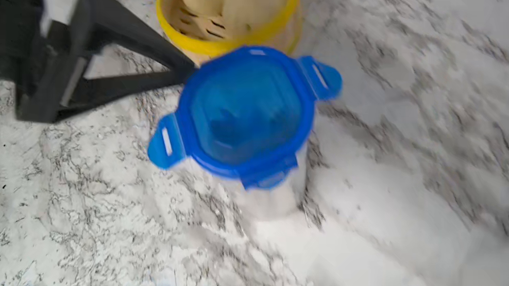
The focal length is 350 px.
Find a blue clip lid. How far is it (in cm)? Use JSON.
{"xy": [240, 122], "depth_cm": 21.6}
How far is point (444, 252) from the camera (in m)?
0.29
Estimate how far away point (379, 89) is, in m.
0.37
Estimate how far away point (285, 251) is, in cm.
31.0
